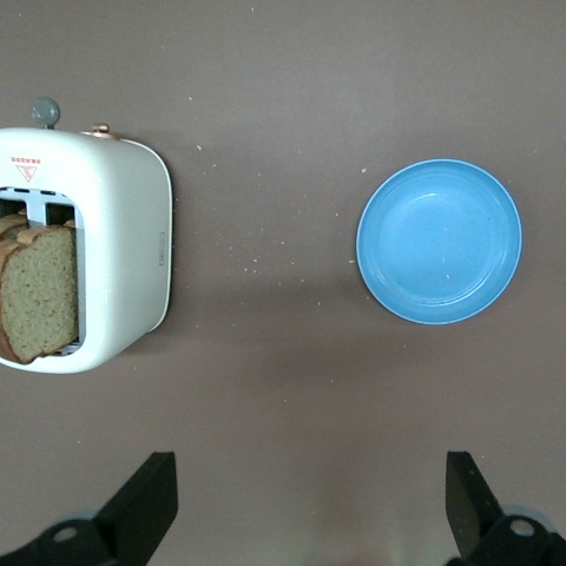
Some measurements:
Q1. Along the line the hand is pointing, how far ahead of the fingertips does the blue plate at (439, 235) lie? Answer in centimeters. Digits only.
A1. 40.7

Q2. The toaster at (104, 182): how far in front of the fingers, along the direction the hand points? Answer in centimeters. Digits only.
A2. 24.5

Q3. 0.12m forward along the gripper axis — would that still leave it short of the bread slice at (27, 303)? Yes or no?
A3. yes

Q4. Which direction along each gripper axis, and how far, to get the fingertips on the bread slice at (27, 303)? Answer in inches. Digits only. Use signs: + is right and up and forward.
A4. [-9.6, 1.2, 8.0]

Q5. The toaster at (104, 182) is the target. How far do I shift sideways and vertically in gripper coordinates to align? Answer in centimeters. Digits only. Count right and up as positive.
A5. [-19.8, 13.4]

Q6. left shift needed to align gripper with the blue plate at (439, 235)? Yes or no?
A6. no

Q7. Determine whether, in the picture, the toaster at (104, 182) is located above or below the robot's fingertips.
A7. above

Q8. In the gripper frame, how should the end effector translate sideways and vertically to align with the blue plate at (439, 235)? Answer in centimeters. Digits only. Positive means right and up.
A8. [12.8, 9.2]

